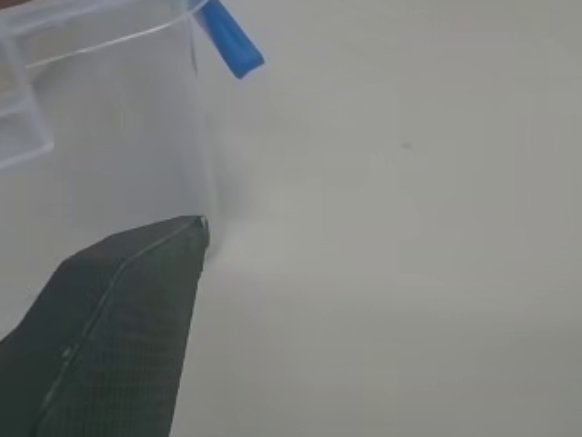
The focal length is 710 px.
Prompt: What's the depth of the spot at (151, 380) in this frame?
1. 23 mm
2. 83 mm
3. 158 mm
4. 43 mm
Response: 2. 83 mm

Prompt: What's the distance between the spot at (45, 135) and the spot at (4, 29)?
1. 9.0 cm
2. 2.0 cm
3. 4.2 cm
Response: 2. 2.0 cm

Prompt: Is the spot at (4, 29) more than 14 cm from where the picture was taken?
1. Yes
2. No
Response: 2. No

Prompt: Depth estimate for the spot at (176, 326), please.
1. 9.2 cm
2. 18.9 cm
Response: 1. 9.2 cm

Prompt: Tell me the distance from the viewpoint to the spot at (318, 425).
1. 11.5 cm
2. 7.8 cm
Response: 1. 11.5 cm

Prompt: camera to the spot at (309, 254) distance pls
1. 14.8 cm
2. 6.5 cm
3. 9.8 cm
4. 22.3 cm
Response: 1. 14.8 cm

